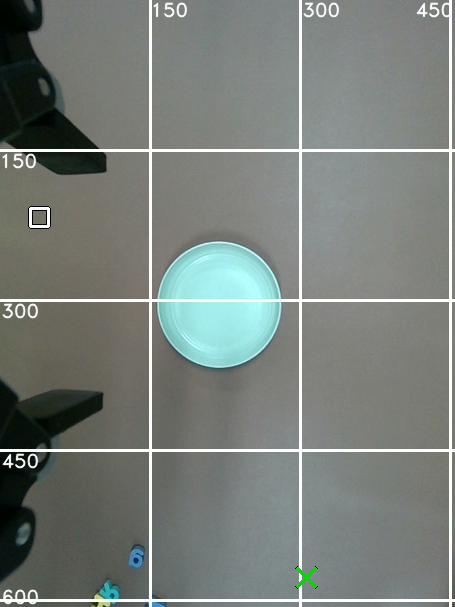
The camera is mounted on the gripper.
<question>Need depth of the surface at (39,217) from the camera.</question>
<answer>656 millimeters</answer>
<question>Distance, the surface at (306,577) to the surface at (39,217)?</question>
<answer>766 millimeters</answer>
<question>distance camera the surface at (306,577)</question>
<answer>599 millimeters</answer>
